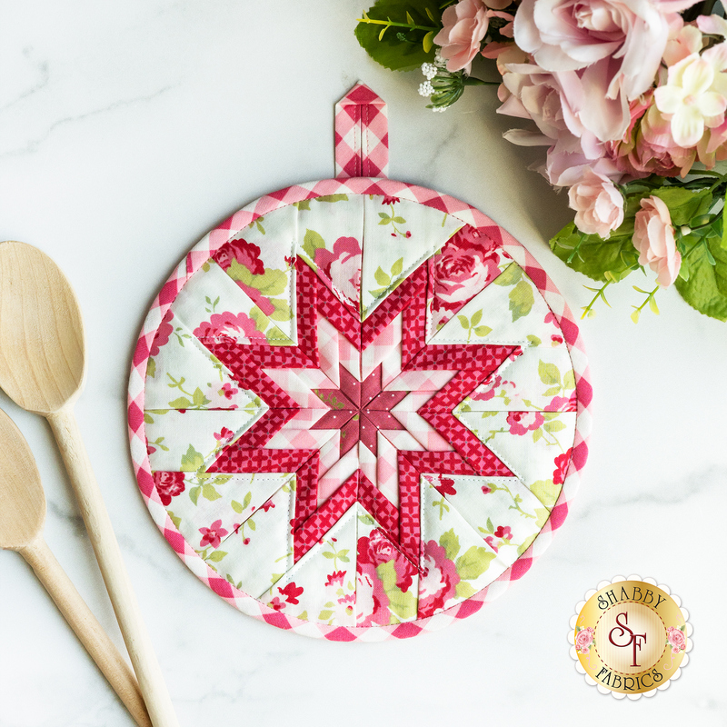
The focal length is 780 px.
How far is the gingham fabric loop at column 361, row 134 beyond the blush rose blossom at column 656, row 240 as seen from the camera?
5.9 centimetres
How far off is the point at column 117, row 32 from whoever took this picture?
38.9 centimetres
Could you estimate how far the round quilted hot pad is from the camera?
38.2 centimetres
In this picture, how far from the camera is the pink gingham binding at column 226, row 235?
38.3 centimetres
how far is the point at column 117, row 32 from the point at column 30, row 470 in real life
22.3 centimetres
